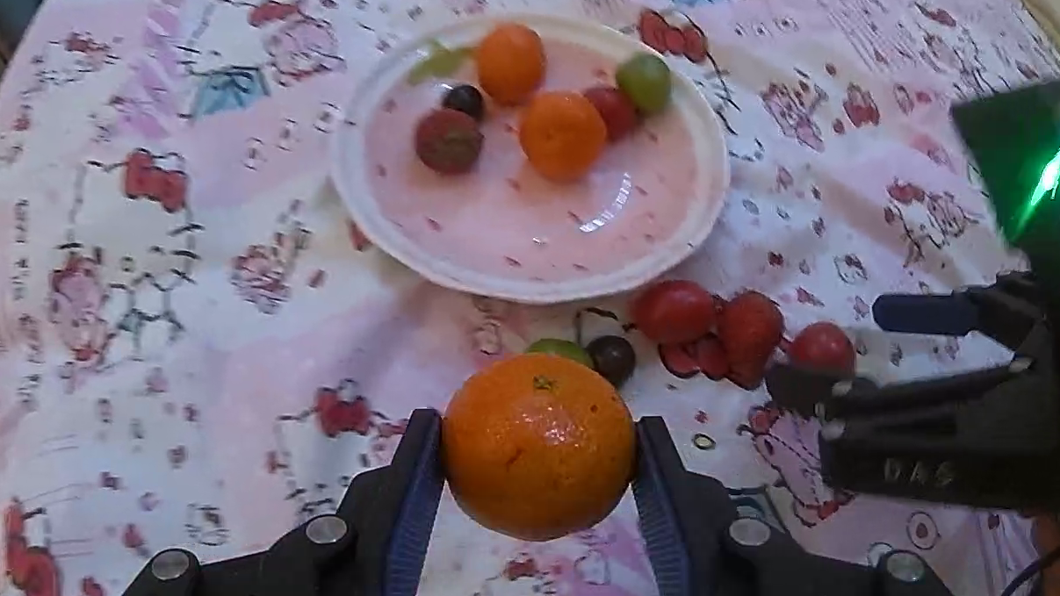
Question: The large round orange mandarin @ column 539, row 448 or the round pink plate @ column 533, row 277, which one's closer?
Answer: the large round orange mandarin

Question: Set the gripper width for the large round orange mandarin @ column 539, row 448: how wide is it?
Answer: approximately 4.0 centimetres

